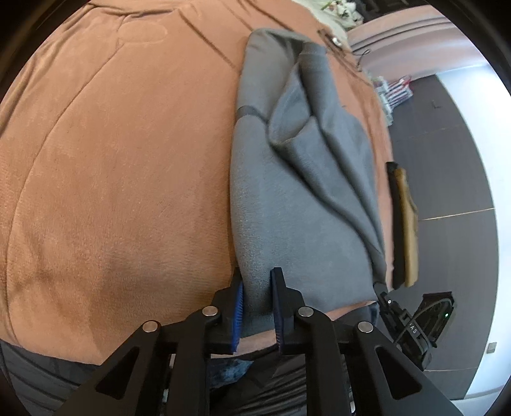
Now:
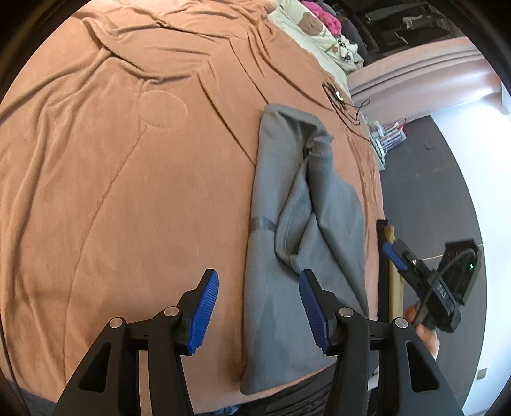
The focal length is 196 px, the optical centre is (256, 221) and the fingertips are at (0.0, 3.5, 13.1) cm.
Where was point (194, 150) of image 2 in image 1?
[172, 56]
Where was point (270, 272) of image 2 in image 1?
[262, 161]
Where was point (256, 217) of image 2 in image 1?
[243, 106]
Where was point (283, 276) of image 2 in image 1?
[279, 168]
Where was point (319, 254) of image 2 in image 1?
[323, 158]
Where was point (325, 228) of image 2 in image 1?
[328, 133]
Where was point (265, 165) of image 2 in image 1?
[252, 69]
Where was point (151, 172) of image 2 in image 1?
[125, 73]
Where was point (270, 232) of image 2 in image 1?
[261, 122]
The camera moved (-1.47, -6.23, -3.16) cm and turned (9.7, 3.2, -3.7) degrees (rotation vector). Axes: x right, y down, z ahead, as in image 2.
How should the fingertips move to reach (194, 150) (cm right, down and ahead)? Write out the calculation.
Match in image 1: (172, 56)
Lens distortion: too large to triangulate
Depth by eye ≈ 16.4 cm
Right of the camera ≈ -5.7 cm
Down from the camera ≈ -6.5 cm
Offset = (right, down, depth) − fingertips = (-5.7, -6.5, 16.4) − (0.0, 3.5, 13.1) = (-5.7, -10.0, 3.3) cm
Between the fingers? no
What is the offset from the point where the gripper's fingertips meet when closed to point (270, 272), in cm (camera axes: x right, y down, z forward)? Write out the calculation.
Match in image 1: (262, 161)
Lens distortion: small
With the camera's turn undone = (262, 161) rotated by (-9.7, -3.2, 3.7) degrees = (254, 196)
Parallax in y = 196 − 272 = -76 px
Pixels from centre = 196 − 221 = -25 px
Depth = (focal length × move down − pixels from centre × move ahead) ÷ parallax = (196 × (-6.23) − (-25) × (-3.16)) ÷ (-76) = (-1221.08 − 79) ÷ (-76) = -1300.08 ÷ (-76) = 17.1 cm
Right of the camera ≈ 1.2 cm
Down from the camera ≈ 4.6 cm
Offset = (right, down, depth) − fingertips = (1.2, 4.6, 17.1) − (0.0, 3.5, 13.1) = (1.2, 1.1, 4.0) cm
Between the fingers? no
